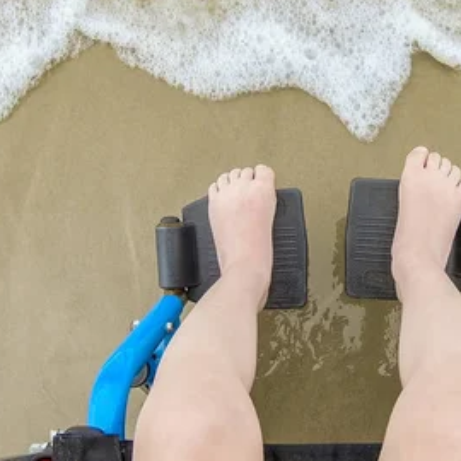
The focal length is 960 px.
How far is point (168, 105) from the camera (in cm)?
141.1
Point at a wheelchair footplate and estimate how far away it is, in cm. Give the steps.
Pixel: (205, 267)
Edges: (157, 251), (308, 253)
Size in pixels = sqrt((308 - 157)**2 + (253 - 251)**2) = 151 px
Real size ~ 20.3 cm
Depth = focal length * real size / size in pixels = 960 * 20.3 / 151 = 129.1 cm
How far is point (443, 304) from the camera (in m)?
1.185
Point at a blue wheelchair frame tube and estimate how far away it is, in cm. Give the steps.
Pixel: (132, 366)
Edges: (94, 425), (175, 296)
Size in pixels = sqrt((175 - 94)**2 + (425 - 296)**2) = 152 px
Real size ~ 17.8 cm
Depth = focal length * real size / size in pixels = 960 * 17.8 / 152 = 112.4 cm
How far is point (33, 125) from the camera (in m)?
1.405
